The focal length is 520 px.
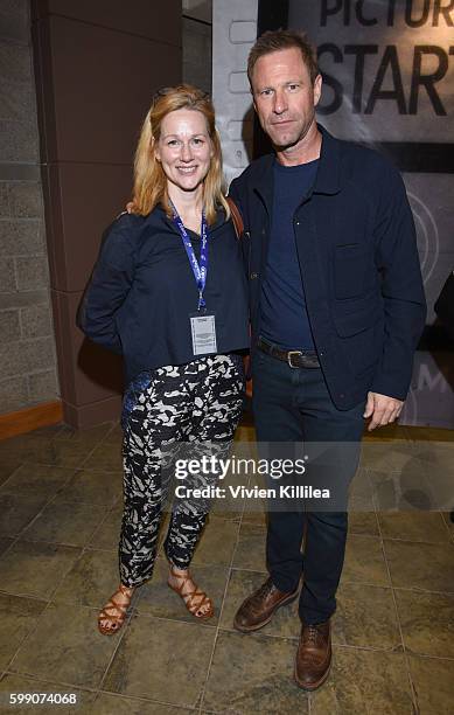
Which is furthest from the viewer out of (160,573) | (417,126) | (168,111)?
(417,126)

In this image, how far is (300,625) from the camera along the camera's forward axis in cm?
217

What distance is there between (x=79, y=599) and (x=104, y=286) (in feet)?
4.72

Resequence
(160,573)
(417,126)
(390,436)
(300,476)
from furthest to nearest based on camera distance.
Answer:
(390,436) → (417,126) → (160,573) → (300,476)

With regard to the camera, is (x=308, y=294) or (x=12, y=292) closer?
(x=308, y=294)

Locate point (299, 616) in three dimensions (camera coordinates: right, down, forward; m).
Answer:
(0.30, 1.06, 2.12)

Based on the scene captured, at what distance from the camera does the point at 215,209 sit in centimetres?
189

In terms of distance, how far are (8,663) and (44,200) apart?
2801 mm

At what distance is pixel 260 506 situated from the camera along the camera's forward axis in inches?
118

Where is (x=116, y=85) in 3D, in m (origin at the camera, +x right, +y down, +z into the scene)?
(-0.74, -1.82, 3.46)

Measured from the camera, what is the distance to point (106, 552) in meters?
2.59

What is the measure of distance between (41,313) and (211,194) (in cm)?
232

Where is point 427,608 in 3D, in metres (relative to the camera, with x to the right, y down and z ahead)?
(0.88, 1.09, 2.26)

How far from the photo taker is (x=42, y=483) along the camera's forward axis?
317 centimetres

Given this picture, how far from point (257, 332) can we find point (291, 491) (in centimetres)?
64

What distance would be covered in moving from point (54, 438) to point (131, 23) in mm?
2886

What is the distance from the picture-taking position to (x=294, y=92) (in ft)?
5.44

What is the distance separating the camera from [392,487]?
3197 mm

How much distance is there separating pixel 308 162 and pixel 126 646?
6.40ft

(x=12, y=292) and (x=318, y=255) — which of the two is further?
(x=12, y=292)

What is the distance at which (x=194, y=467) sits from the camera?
6.56 feet

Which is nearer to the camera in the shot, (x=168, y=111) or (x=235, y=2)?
(x=168, y=111)

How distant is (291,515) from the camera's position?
6.70 feet
